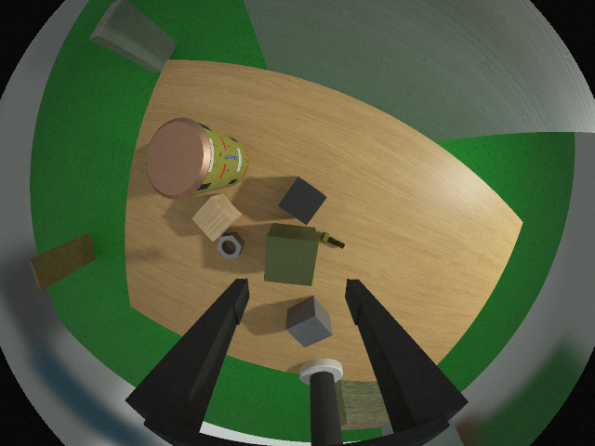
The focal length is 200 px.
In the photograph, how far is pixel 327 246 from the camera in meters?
0.272

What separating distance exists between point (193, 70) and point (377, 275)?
0.421m

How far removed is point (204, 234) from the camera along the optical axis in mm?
271

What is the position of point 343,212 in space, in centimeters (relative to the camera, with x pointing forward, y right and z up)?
(26.0, 6.1, 1.4)

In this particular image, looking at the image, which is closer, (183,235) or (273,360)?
(183,235)

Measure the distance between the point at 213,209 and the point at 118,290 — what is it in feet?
7.154

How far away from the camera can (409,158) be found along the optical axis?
23.9 centimetres

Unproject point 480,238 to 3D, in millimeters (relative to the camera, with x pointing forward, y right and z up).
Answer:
(267, 345, -29)

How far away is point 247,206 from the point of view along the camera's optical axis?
260mm

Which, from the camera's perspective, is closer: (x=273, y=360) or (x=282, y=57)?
(x=273, y=360)

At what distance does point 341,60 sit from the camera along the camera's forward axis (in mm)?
463

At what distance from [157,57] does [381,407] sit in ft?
10.247

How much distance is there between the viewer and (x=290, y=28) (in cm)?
36.0

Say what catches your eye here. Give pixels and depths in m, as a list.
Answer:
- nut (226, 249): 0.267 m
- can (193, 159): 0.127 m
- block (290, 254): 0.215 m
- bolt (331, 240): 0.260 m

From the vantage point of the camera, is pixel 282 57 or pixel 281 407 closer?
pixel 282 57

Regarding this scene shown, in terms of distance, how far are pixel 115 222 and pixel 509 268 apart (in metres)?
3.873

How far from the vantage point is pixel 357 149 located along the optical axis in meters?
0.239

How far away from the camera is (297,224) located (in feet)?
0.869
